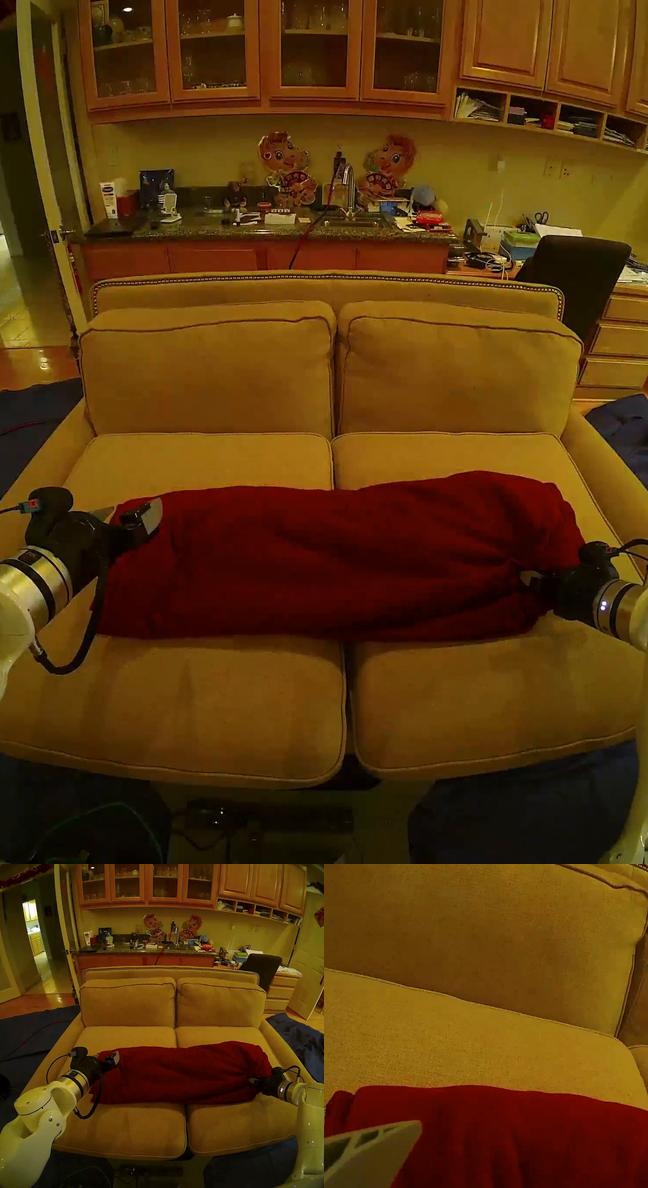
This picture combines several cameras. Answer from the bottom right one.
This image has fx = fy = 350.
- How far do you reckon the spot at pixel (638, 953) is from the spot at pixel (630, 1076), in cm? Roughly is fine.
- 29cm
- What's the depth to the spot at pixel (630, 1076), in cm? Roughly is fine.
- 51cm
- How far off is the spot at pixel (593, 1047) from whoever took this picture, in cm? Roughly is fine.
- 54cm
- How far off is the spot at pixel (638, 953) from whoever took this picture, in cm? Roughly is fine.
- 67cm
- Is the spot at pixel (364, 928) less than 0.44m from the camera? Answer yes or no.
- no
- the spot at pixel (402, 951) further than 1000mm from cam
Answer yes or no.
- no
